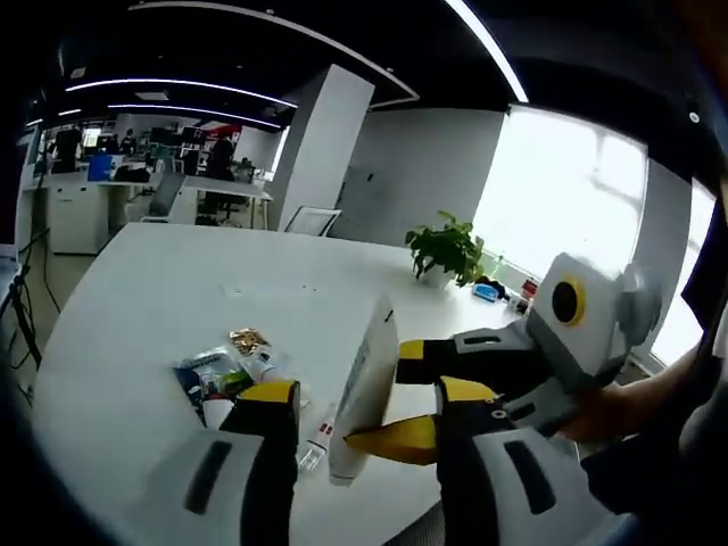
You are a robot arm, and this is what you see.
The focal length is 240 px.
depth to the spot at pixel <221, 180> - 272.8 cm
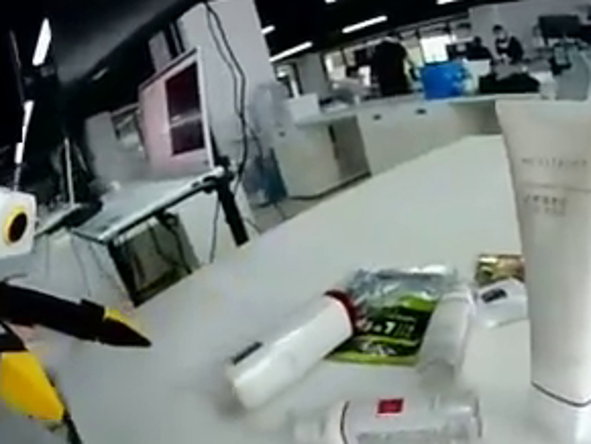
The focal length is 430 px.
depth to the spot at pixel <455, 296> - 33.6 cm
